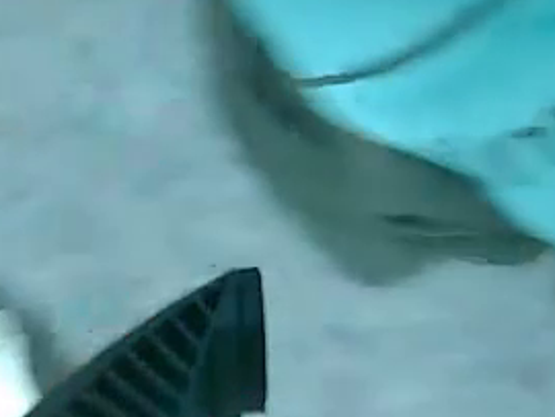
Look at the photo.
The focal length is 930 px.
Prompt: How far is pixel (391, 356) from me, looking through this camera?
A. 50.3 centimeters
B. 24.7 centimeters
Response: B

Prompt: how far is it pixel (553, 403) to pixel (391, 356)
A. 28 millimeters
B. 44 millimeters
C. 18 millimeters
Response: B

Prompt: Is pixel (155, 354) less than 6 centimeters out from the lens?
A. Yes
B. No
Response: B

